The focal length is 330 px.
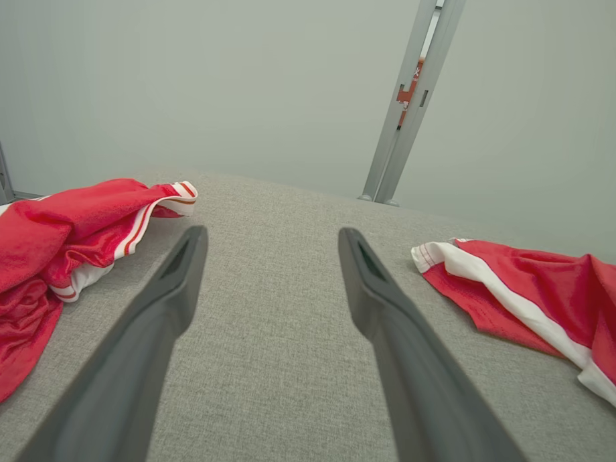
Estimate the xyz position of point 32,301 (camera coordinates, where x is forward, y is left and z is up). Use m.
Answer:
(0.198, 0.188, -0.049)

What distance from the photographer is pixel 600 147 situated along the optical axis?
772 millimetres

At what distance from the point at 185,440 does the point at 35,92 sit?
0.915m

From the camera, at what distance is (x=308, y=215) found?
41.2cm

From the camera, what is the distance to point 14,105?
0.709 m

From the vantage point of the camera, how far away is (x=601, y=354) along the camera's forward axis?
10.70 inches

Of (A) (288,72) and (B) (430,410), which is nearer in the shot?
(B) (430,410)

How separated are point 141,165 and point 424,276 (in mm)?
741

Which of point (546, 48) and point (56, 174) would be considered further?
point (56, 174)

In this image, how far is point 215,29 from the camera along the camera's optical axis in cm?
64.7

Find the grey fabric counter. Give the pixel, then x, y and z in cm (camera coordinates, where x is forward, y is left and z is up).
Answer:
(270, 323), at (25.5, 3.0, -7.2)

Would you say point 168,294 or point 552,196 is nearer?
point 168,294

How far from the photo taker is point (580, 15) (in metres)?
0.644

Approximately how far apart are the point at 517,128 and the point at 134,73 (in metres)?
0.858

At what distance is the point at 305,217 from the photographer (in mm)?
404

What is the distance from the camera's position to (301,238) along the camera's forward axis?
14.19 inches

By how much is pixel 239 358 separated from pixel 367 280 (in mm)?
173

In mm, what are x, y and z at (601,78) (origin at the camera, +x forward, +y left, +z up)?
(700, -589, 307)
